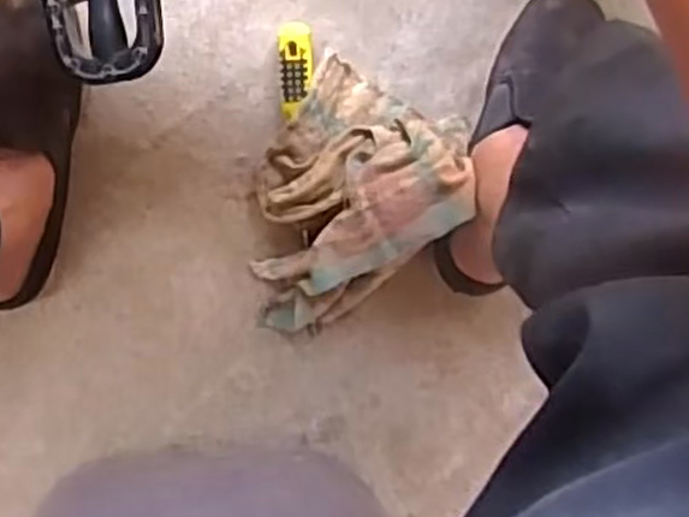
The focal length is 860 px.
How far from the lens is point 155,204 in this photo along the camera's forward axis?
687 millimetres

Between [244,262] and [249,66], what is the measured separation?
0.161 metres

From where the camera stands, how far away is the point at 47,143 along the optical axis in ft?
1.974

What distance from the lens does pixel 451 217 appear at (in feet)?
2.069

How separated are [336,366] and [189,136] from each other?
22.7 cm

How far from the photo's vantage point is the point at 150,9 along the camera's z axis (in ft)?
1.437

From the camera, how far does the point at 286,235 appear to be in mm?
707

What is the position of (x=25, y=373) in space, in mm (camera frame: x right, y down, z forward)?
(-265, 93, 711)

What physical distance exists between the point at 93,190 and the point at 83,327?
0.378ft

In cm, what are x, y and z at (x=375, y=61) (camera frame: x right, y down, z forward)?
(2.5, -16.2, 69.2)

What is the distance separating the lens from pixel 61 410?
0.721 metres

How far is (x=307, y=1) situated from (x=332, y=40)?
37mm

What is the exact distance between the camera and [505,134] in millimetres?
649

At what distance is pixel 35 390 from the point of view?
0.715 m

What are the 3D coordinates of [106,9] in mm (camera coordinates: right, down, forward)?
(-130, -135, 443)

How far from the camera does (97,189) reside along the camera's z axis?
0.681m

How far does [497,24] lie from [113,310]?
1.290ft
